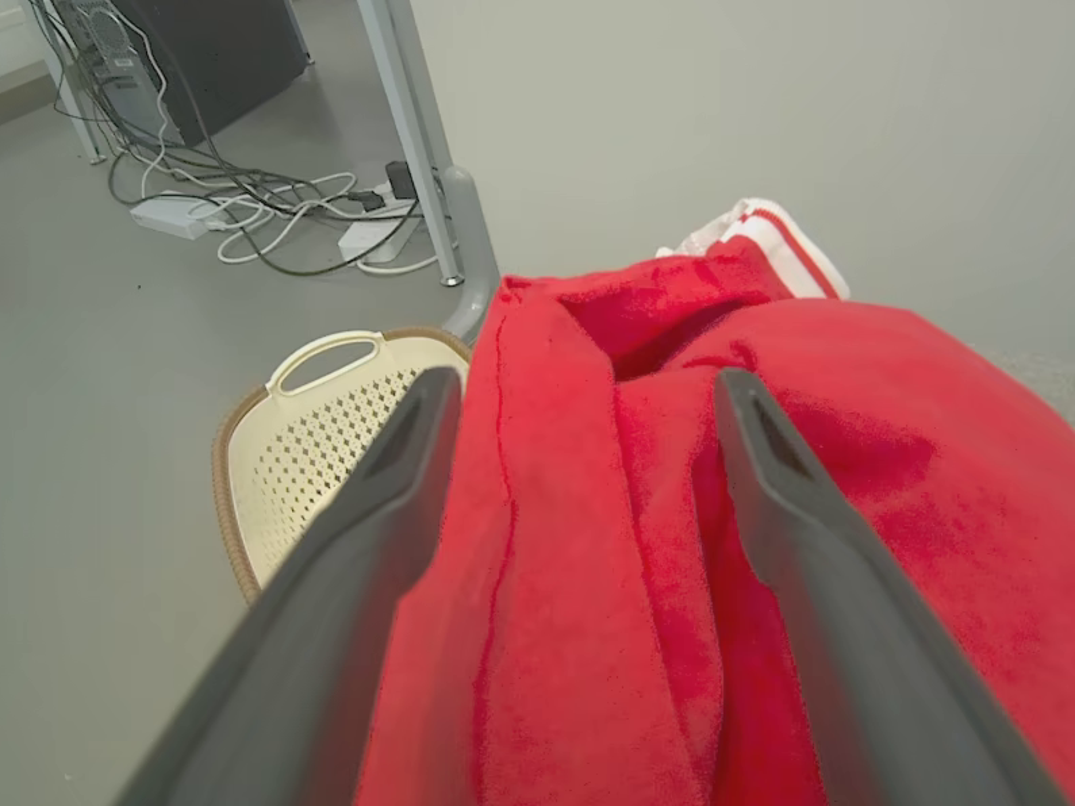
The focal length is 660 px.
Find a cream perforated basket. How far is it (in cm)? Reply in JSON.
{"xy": [308, 442], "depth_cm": 63.1}
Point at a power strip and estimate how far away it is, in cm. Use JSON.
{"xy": [173, 215], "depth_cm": 133.7}
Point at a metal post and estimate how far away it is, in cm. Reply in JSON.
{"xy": [415, 76], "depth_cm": 69.4}
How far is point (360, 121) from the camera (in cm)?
153.7
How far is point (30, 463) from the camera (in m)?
0.872
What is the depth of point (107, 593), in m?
0.702
